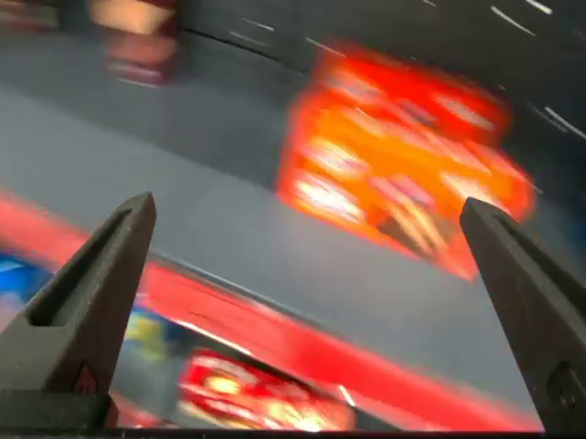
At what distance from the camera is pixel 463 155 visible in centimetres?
33.3

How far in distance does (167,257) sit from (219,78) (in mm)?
274

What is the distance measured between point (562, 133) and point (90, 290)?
1.804 feet

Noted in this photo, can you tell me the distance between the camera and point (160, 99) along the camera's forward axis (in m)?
0.47

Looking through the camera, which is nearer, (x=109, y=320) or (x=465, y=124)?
(x=109, y=320)

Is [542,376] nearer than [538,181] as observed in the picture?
Yes

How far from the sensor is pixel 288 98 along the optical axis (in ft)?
1.66

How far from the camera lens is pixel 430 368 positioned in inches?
12.15

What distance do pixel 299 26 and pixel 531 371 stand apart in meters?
0.51

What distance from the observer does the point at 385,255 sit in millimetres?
376

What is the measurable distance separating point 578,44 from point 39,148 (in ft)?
1.85

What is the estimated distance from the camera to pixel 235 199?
0.39 metres

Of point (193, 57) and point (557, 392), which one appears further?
point (193, 57)

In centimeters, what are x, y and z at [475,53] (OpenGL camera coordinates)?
(21.0, 19.2, -46.1)

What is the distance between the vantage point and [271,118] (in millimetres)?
478

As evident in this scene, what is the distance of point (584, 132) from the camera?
46.9 centimetres

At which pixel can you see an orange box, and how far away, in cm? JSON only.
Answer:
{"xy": [401, 177], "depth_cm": 34.2}

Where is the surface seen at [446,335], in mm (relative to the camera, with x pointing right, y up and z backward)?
(127, -97, -332)
